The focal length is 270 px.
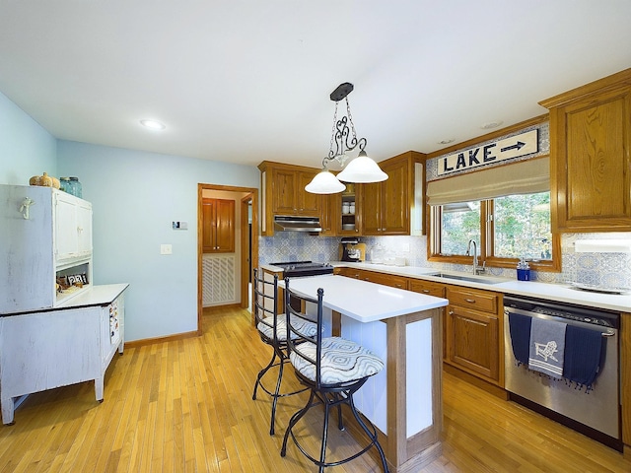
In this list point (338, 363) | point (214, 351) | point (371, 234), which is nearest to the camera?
point (338, 363)

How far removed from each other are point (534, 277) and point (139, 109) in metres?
3.77

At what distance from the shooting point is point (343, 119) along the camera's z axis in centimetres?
204

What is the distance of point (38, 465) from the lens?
5.05 feet

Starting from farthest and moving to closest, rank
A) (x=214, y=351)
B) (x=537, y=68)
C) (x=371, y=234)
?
(x=371, y=234)
(x=214, y=351)
(x=537, y=68)

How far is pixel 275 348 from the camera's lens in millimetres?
1816

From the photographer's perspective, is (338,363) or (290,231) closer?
(338,363)

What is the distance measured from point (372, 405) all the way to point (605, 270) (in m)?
2.09

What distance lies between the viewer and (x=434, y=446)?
1.60 metres

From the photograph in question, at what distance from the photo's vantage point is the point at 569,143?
2.03 m

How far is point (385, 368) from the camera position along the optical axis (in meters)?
1.54

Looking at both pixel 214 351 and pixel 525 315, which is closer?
pixel 525 315

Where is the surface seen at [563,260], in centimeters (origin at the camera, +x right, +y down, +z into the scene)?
(213, 21, 230)

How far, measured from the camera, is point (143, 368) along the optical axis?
2.69 m

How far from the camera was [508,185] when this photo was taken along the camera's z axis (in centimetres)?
260

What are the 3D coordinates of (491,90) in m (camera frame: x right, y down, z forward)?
(1.27, -1.06, 1.93)

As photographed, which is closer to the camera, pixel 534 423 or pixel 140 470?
pixel 140 470

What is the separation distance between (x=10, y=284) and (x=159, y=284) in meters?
1.53

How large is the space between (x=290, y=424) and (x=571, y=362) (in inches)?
72.3

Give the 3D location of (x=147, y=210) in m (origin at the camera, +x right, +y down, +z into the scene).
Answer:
(-2.07, -0.32, 3.31)

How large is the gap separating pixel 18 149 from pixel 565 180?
171 inches

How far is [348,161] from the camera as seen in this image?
384 cm

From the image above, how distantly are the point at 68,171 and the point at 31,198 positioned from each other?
1344 mm
